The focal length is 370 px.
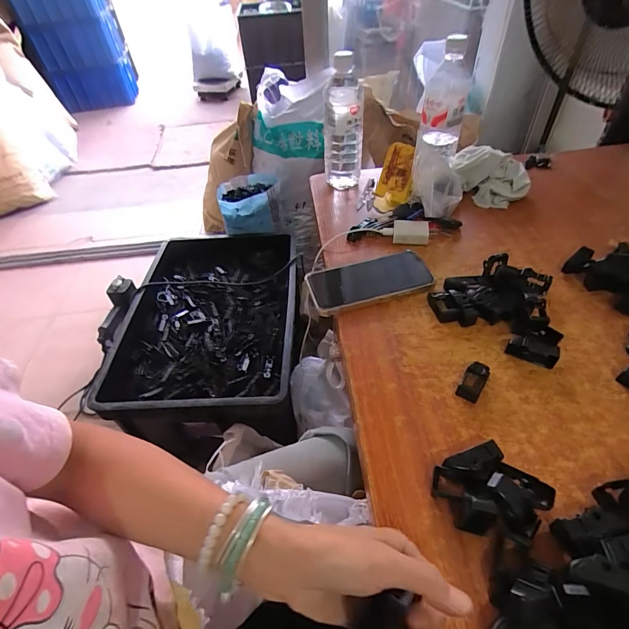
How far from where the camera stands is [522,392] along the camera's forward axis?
38.3 cm

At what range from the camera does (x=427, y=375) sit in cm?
40.4

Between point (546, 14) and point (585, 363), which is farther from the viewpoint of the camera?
point (546, 14)

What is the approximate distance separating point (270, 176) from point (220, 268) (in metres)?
0.34

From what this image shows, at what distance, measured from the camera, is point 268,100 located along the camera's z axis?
1.24m

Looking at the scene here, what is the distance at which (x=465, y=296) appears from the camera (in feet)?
1.50

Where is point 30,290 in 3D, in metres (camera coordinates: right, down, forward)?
(-1.221, -0.102, 1.573)

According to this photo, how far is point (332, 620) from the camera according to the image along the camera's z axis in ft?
0.80

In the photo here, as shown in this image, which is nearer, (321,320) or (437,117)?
(437,117)

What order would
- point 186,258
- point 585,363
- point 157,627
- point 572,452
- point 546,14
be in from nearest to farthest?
point 157,627 → point 572,452 → point 585,363 → point 546,14 → point 186,258

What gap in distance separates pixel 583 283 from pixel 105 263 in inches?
66.40

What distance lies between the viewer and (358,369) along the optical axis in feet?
1.34

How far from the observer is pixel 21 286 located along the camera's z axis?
1573 mm

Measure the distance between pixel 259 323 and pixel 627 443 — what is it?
0.75 m

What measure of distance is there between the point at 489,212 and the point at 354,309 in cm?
33.6

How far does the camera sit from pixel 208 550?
249mm

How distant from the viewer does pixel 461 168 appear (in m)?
0.63

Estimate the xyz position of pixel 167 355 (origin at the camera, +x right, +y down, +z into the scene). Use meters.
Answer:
(-0.353, 0.098, 0.878)

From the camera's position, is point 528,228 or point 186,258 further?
point 186,258

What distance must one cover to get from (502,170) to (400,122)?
1.832 ft

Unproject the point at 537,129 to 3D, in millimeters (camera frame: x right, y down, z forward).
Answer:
(796, -659, 1306)

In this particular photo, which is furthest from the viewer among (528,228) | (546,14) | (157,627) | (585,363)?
(546,14)

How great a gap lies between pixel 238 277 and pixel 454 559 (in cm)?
89.8
